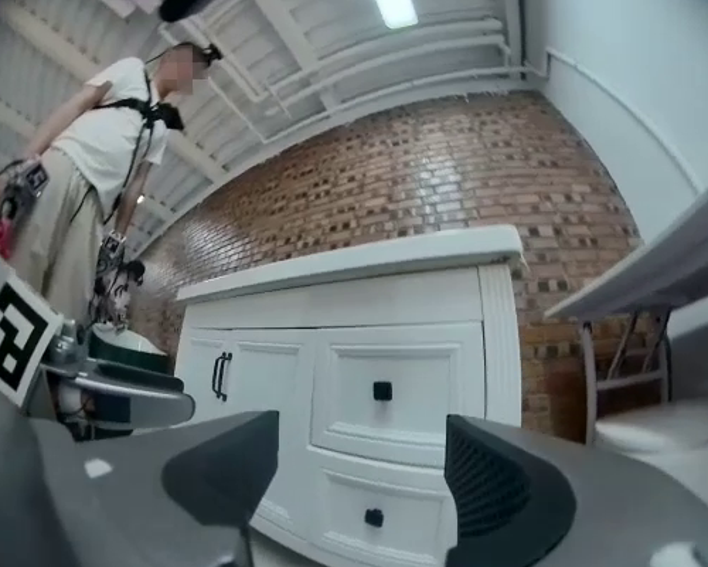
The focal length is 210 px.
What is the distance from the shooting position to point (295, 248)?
1195 millimetres

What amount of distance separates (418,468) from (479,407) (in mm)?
125

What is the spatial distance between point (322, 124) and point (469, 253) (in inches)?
73.55

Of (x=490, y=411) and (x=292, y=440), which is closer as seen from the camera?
(x=490, y=411)

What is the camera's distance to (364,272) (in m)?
0.384

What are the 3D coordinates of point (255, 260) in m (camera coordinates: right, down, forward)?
(-0.644, -0.163, 1.343)

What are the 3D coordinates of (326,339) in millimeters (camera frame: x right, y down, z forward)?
(-51, 103, 383)

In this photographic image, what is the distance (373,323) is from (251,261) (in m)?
1.252

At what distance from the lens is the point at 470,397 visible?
0.246 metres

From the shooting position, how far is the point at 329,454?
29.3 cm

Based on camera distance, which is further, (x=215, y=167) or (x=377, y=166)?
(x=215, y=167)

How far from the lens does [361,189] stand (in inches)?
44.44

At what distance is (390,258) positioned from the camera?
1.137 ft

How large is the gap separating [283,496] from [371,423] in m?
0.257

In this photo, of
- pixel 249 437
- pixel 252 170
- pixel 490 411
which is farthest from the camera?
pixel 252 170

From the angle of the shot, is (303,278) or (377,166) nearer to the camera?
(303,278)

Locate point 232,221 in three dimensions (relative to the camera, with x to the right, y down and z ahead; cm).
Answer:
(-106.3, -56.4, 174.4)

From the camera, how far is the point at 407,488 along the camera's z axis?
0.224 meters

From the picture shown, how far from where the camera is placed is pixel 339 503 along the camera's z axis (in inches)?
9.82

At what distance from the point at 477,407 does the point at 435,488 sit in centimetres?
13.4

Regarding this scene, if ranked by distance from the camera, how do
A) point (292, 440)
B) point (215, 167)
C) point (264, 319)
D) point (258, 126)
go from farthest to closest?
point (215, 167), point (258, 126), point (264, 319), point (292, 440)

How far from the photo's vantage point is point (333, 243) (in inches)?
42.49

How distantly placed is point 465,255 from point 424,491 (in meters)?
0.353
